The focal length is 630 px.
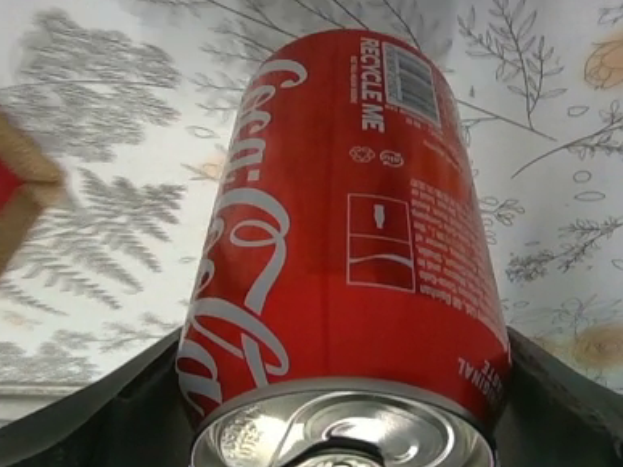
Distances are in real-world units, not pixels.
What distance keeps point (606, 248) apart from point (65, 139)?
22.0 cm

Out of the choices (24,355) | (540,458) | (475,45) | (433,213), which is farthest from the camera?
(24,355)

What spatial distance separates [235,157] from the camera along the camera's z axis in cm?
14.4

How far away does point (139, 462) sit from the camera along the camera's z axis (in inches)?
3.96

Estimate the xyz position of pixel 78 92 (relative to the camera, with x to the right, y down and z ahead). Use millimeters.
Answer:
(-81, -49, 224)

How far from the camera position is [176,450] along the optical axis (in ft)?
0.396

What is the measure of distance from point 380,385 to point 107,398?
43mm

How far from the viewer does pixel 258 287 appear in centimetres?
10.8

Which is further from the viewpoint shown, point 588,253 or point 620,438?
point 588,253

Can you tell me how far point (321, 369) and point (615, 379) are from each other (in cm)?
28.6

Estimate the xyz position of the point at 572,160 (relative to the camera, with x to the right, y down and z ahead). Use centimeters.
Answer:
(9.7, -2.7, 22.9)

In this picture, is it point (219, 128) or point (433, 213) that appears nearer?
point (433, 213)

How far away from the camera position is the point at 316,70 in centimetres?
15.1

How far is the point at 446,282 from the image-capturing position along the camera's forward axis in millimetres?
109

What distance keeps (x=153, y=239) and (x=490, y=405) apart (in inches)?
7.60

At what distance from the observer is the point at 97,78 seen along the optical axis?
21.9cm

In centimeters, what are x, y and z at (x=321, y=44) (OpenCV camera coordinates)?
(0.3, -4.8, 16.0)

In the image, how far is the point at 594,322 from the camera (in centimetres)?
29.5

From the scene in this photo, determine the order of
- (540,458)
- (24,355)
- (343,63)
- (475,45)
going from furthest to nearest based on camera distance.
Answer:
(24,355), (475,45), (343,63), (540,458)

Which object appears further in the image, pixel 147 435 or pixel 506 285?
pixel 506 285

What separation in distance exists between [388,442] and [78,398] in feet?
0.170

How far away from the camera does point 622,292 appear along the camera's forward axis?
278mm

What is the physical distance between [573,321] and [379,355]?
230mm
